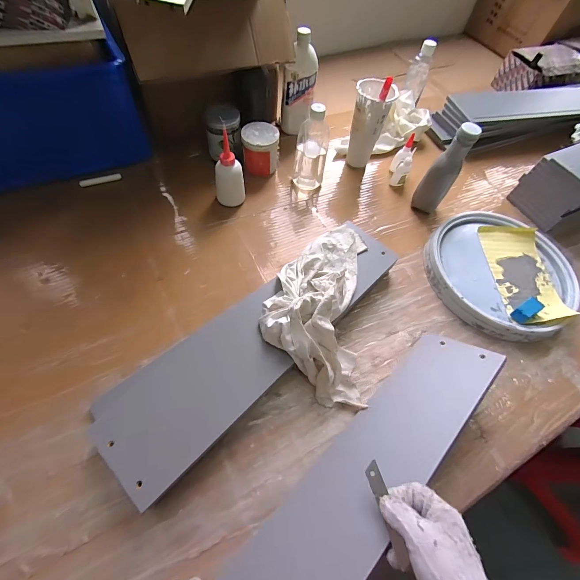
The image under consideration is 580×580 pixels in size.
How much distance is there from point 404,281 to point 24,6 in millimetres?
785

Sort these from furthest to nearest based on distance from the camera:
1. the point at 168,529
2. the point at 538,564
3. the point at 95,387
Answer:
1. the point at 538,564
2. the point at 95,387
3. the point at 168,529

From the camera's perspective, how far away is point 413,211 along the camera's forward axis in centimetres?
76.3

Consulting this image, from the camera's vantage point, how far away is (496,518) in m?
1.222

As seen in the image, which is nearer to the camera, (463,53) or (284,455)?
(284,455)

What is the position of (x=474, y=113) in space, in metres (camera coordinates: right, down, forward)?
(0.754, -0.719, 1.281)

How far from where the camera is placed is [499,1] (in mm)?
1279

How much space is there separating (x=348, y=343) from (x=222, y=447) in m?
0.262

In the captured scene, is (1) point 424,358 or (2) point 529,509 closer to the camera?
(1) point 424,358

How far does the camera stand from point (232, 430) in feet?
1.556

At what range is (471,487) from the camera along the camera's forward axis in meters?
0.464

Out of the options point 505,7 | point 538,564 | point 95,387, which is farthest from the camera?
point 505,7

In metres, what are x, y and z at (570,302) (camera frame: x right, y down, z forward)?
(0.571, 0.025, 0.639)

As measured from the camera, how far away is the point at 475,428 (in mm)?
510

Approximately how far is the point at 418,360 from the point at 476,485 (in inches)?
7.61

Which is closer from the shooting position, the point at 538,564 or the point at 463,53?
the point at 538,564

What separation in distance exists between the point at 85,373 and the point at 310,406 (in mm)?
360

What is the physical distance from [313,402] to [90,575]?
1.129 ft

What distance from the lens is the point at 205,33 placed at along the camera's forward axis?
0.623 m

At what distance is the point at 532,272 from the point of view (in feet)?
2.221

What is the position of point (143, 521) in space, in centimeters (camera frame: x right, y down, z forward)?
(-18.4, 29.1, 39.4)

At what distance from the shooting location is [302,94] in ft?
2.563

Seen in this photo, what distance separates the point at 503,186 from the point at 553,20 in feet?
2.751
